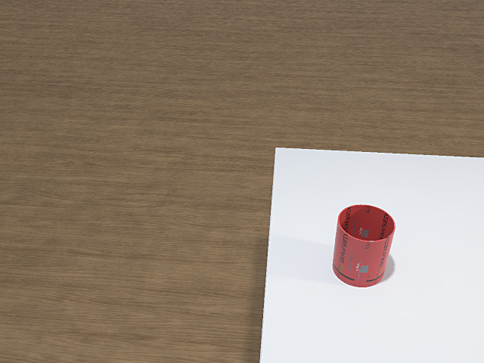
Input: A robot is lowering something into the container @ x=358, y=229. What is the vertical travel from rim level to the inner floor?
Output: approximately 0.10m
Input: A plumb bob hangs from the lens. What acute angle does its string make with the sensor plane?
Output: approximately 37 deg
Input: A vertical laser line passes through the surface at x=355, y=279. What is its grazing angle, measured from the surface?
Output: approximately 2 deg
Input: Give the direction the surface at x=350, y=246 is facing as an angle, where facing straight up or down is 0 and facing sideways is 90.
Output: approximately 89 deg
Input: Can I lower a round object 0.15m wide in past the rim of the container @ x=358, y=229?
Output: nope
